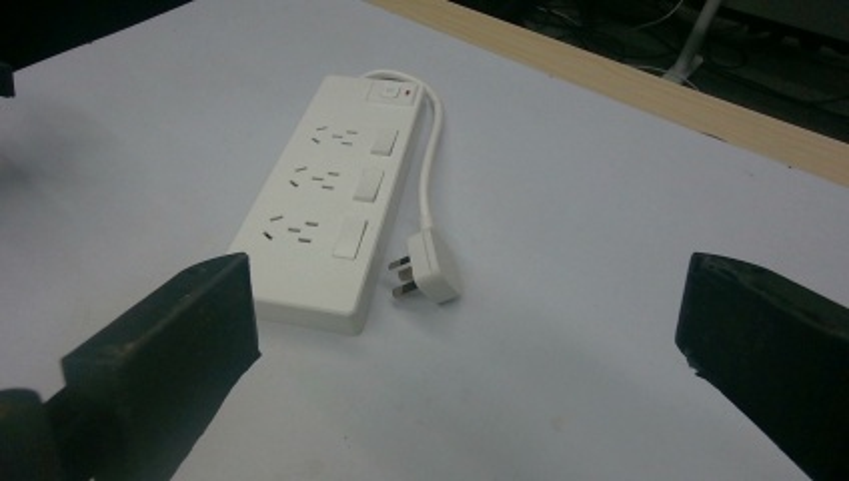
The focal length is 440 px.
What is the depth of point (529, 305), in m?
0.258
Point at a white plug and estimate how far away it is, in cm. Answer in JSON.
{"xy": [429, 273], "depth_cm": 23.5}
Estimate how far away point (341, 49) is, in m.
0.440
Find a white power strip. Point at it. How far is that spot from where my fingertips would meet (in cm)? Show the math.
Where the fingertips would meet: pixel (457, 273), depth: about 11.2 cm
White power strip: pixel (319, 213), depth: about 27.3 cm
Ahead = object depth - fingertip depth = 27.3 - 11.2 = 16.1 cm
Right of the fingertips: about -7.4 cm
Down from the fingertips: about -2.6 cm
Straight-line distance = sqrt(ahead^2 + right^2 + down^2) = sqrt(16.1^2 + (-7.4)^2 + (-2.6)^2) = 17.9 cm
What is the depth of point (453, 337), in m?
0.247
